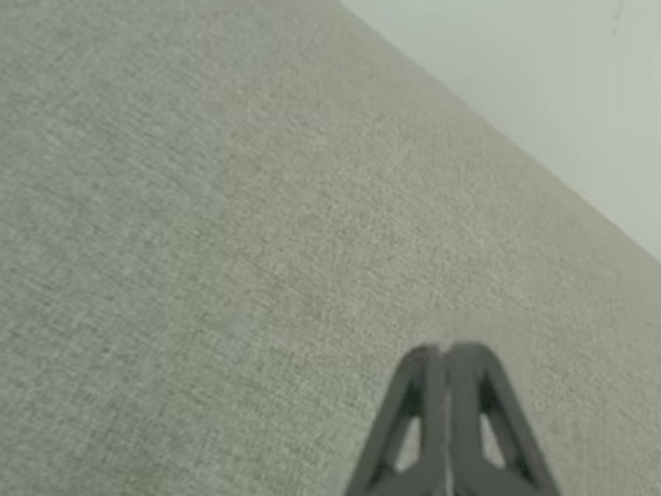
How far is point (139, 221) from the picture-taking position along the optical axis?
215 millimetres

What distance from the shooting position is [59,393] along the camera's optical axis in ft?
0.57

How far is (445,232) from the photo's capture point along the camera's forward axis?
0.30m

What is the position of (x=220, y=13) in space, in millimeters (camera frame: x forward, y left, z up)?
(323, 42, 93)

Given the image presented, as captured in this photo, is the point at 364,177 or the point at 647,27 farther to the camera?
the point at 647,27

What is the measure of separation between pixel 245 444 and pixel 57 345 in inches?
1.89

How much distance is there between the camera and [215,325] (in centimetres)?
20.7

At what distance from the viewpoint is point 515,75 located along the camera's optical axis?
635 millimetres

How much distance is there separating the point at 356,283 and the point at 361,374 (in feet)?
0.12

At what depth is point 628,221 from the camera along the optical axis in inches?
27.02

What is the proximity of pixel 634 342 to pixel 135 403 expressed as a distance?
24.5 centimetres

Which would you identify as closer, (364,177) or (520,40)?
(364,177)

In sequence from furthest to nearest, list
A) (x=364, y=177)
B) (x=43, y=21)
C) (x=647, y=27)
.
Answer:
(x=647, y=27) → (x=364, y=177) → (x=43, y=21)

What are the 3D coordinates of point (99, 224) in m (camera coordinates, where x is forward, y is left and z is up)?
(0.208, 0.058, 0.006)

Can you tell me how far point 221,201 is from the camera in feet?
0.79

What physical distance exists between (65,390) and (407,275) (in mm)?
128

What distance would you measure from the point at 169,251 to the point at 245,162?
0.06 m

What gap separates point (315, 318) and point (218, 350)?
0.04 metres

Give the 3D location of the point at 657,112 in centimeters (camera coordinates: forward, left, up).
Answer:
(63.0, -27.5, 11.6)

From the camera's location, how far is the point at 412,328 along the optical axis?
25.1 cm

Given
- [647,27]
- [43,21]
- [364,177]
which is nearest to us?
[43,21]

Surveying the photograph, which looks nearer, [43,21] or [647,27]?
[43,21]

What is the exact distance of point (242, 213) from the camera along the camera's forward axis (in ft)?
0.79
